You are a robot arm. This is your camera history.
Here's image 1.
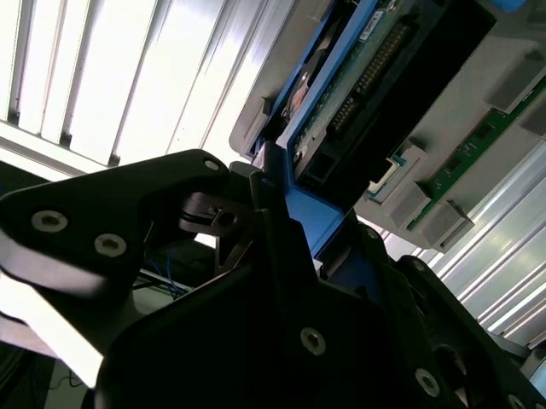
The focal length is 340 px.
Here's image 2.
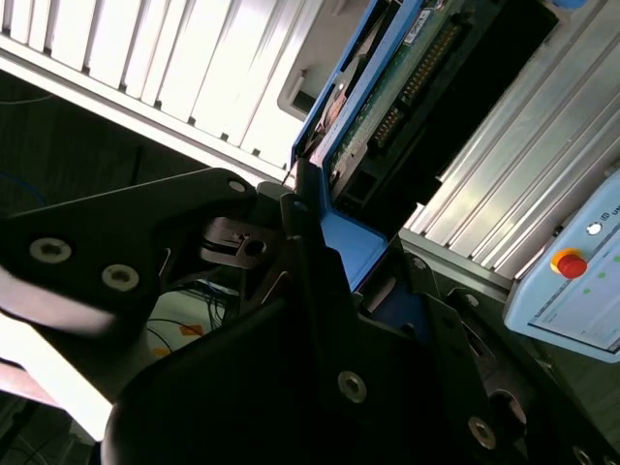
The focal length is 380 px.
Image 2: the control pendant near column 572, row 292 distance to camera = 49.9 cm
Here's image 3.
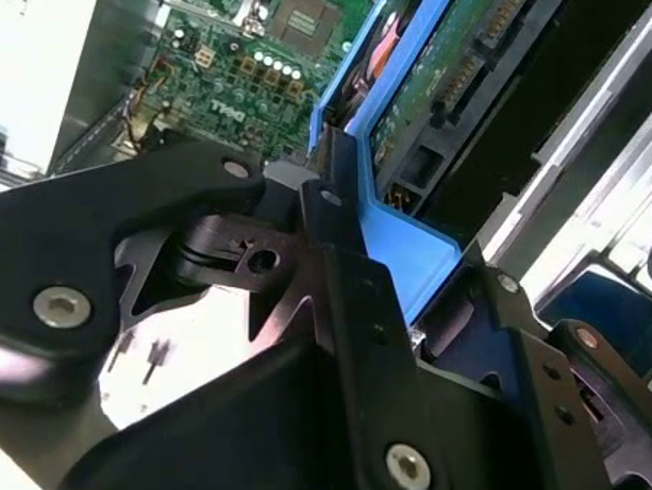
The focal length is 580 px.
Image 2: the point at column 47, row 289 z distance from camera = 6.2 cm
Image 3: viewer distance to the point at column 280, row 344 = 8.4 cm
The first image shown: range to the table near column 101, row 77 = 24.3 cm
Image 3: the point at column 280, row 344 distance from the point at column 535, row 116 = 7.6 cm
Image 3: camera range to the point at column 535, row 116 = 12.1 cm
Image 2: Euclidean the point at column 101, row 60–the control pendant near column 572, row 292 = 63.0 cm
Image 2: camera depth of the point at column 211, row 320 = 146.6 cm
